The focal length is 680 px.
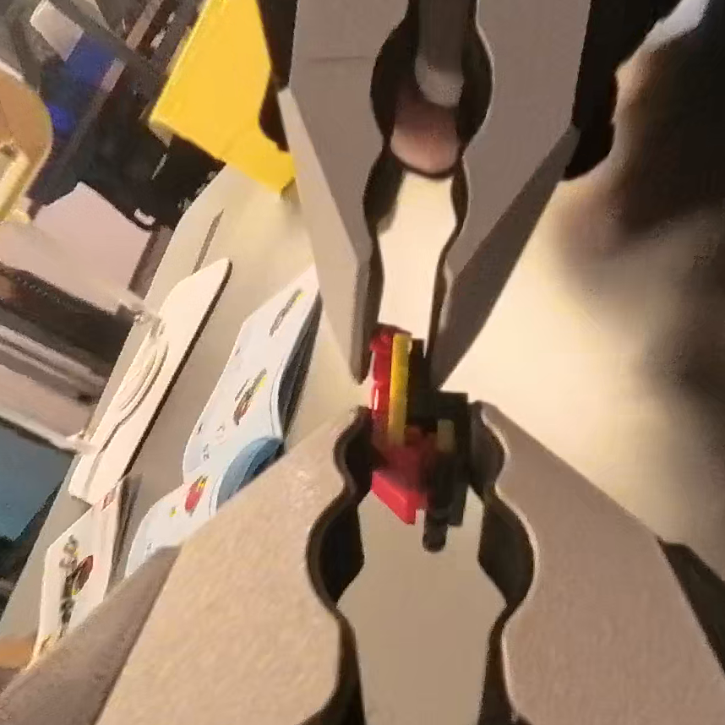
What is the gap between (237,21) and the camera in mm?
485

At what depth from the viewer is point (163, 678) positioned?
0.238ft

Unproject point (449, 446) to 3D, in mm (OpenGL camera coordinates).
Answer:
(18, -17, -131)

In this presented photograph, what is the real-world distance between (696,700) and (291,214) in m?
0.494

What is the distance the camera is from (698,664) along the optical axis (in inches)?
2.72

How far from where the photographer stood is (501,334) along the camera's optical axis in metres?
0.239

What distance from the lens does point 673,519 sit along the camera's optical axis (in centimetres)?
14.6

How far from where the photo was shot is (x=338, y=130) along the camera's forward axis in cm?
15.6

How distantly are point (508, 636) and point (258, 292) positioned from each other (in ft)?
1.422

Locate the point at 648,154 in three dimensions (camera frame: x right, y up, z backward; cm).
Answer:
(9.5, 6.6, -22.9)

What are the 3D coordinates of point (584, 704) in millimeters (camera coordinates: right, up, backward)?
(24, -36, -65)

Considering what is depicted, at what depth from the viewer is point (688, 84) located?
0.764 ft

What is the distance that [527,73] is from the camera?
157mm

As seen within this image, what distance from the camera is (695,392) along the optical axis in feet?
0.531
